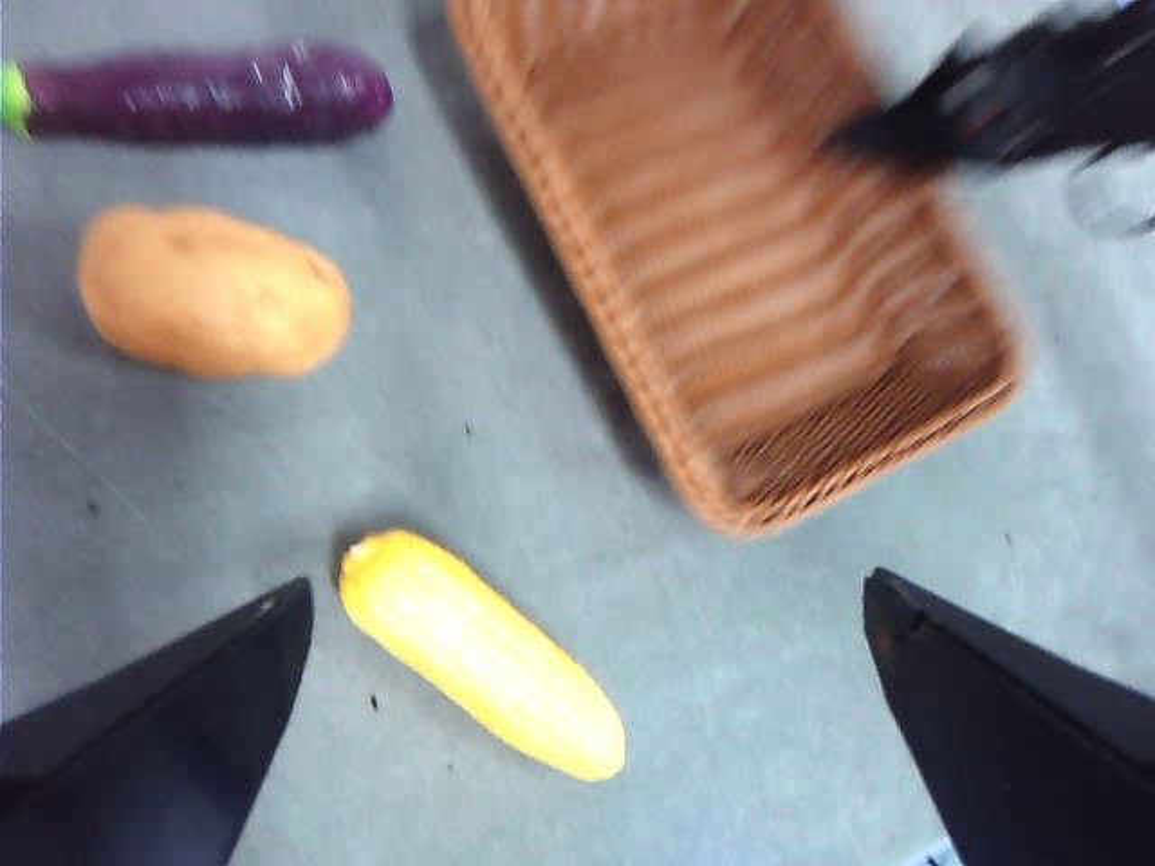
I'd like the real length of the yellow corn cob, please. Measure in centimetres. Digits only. 14
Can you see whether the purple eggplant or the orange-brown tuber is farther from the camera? purple eggplant
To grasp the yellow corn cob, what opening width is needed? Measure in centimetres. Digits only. 4
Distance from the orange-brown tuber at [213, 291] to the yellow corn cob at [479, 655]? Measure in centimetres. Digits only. 16
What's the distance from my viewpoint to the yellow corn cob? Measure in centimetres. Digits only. 30
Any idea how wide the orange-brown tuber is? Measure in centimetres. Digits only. 6
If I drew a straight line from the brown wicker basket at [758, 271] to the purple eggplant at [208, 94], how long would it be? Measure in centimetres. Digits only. 29
